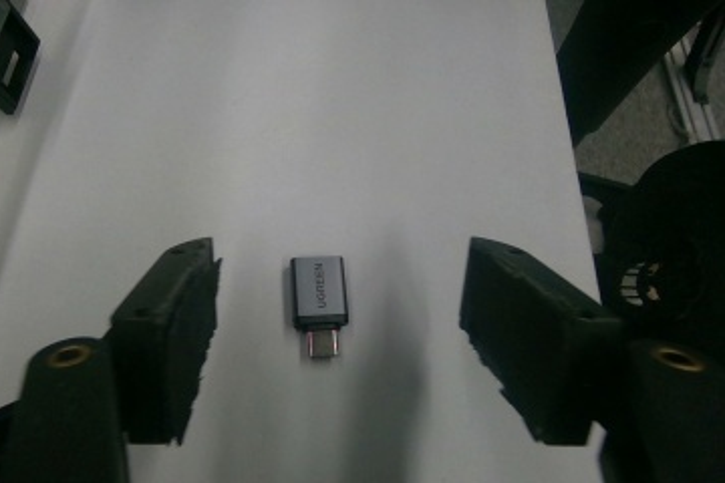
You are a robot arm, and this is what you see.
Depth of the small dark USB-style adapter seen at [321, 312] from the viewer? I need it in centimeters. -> 11.2cm
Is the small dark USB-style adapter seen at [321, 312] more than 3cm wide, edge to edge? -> No
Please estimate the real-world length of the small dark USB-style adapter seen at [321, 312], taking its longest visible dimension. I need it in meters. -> 0.026m
